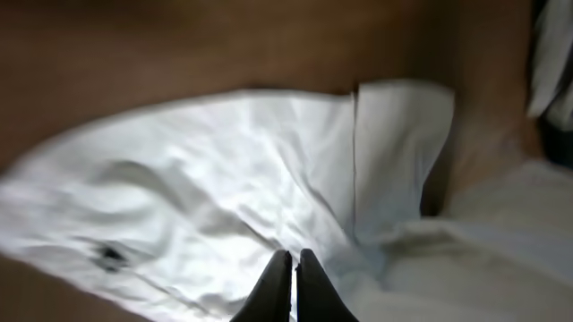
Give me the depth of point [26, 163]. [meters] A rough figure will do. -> Estimated at 0.17 m.
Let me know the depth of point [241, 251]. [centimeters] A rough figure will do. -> The depth is 24 cm.
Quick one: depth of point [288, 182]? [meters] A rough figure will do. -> Looks like 0.24 m.
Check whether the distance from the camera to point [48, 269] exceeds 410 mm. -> Nope.
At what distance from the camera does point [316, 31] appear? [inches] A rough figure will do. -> It's 9 in away.
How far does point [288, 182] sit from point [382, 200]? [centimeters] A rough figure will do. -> The distance is about 12 cm.
